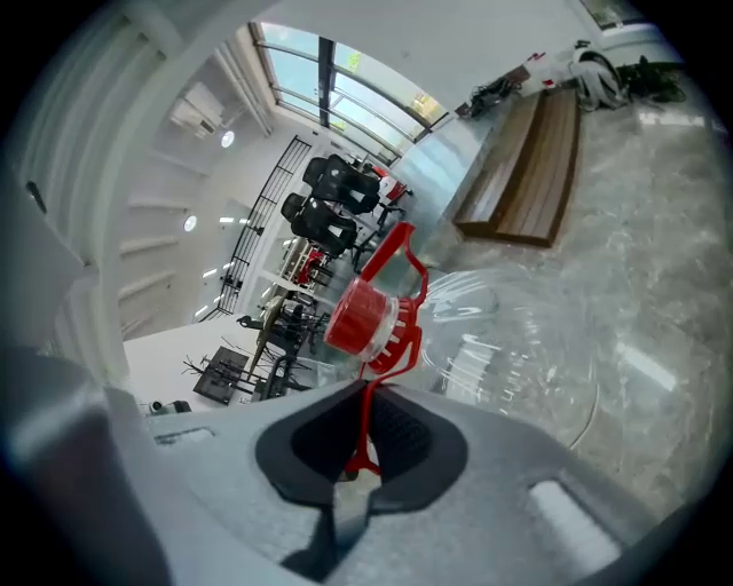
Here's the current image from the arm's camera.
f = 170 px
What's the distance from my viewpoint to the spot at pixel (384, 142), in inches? roughly 150.4in
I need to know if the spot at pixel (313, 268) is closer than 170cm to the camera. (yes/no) no
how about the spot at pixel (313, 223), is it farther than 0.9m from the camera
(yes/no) yes
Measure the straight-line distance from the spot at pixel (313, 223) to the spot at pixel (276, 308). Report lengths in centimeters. roughly 100.4cm
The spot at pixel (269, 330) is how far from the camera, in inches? roughly 63.1in
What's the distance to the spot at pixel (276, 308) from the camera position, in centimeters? roughly 154.9cm
